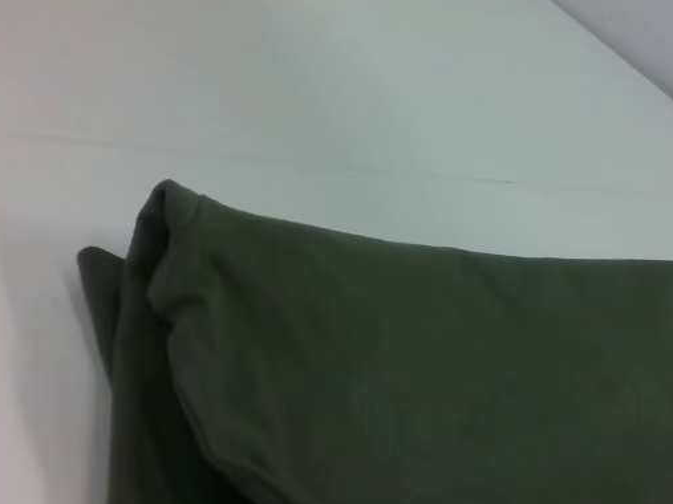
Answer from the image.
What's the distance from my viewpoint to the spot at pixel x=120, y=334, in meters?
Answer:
It's about 0.279 meters away.
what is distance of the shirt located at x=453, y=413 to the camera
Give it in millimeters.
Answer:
About 324 millimeters from the camera.
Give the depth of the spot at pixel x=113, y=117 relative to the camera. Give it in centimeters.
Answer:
Somewhere near 39.7 centimeters.
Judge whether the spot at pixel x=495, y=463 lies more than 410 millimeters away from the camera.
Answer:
no
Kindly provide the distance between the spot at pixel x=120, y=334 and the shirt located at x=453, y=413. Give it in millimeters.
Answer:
Looks like 134 millimeters.
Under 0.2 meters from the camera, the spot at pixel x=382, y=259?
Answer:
no
